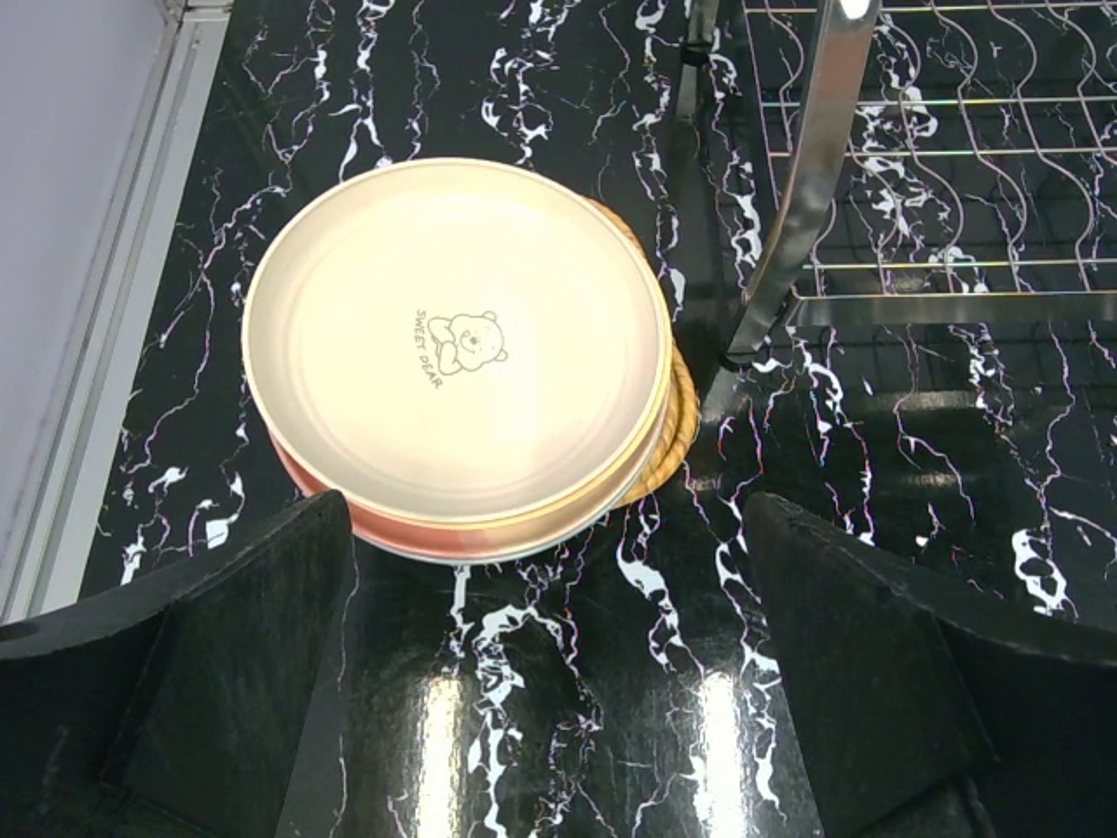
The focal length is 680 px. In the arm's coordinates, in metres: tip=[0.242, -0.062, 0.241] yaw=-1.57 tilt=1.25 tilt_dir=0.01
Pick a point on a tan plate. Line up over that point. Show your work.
Tan plate: pixel (456, 341)
Spot straight below the gripper: (566, 623)
Error right in the image ≈ -0.055 m
Error up in the image ≈ 0.127 m
Image right, in the arm's axes = (cos(yaw), sin(yaw)) = (cos(-1.57), sin(-1.57)) = (0.001, -1.000)
Image up, in the arm's axes = (-sin(yaw), cos(yaw)) = (1.000, 0.001)
Move = error right * image right + error up * image up = -0.055 * (0.001, -1.000) + 0.127 * (1.000, 0.001) = (0.127, 0.055) m
New position = tip + move = (0.242, -0.062) + (0.127, 0.055) = (0.369, -0.007) m
Distance to move = sqrt(0.127^2 + 0.055^2) = 0.138 m
Lined up to begin with (within 0.02 m)? 0.138 >= 0.02, so no
